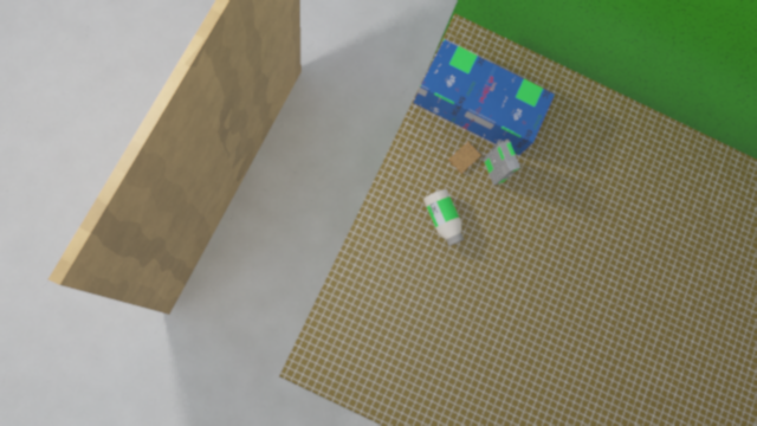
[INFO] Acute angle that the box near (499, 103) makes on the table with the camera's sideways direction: 26°
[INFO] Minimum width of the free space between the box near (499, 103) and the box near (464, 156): 0.9 inches
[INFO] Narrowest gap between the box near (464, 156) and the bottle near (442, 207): 2.1 inches
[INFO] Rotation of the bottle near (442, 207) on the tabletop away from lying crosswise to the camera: 67°
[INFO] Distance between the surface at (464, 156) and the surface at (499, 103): 4.8 inches
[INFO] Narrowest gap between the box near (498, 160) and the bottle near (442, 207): 3.8 inches
